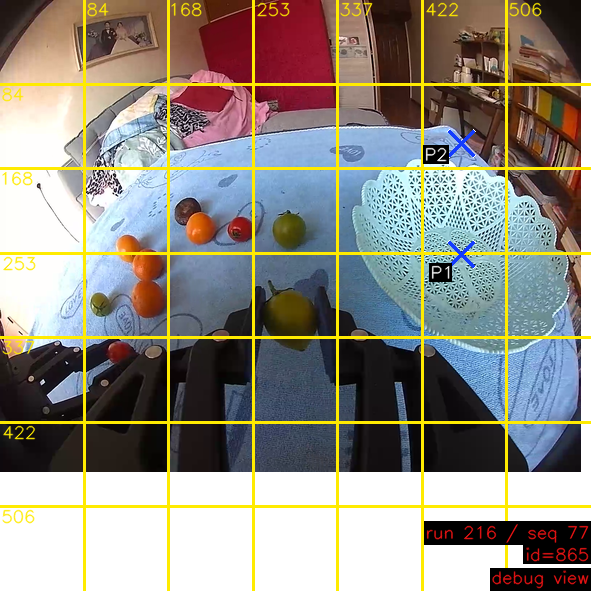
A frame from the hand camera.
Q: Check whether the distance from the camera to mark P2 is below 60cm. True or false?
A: true
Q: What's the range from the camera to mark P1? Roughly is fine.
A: Close to 17cm.
